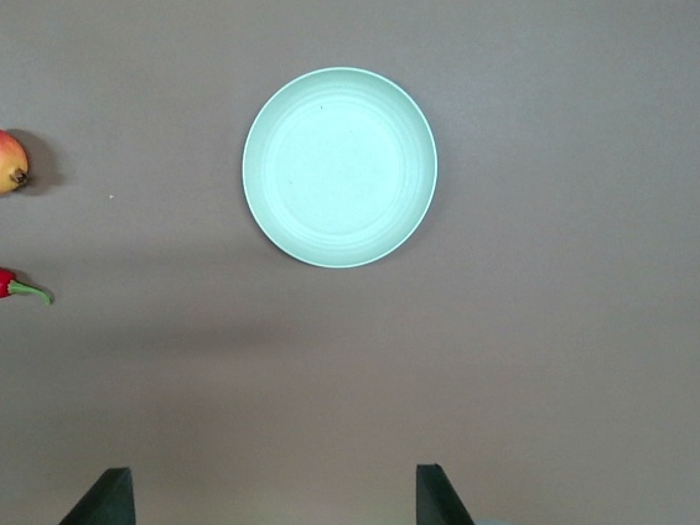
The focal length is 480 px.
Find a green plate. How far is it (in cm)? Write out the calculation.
Location: (341, 167)
Opposite edges: (340, 67), (340, 266)
Apparent span = 266 − 67 = 199 px
True span ≈ 22.3 cm
Depth = focal length × true span ÷ apparent span = 480 × 22.3 ÷ 199 = 53.8 cm
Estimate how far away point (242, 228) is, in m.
0.593
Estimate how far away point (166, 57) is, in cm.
54.6
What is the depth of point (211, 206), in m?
0.588
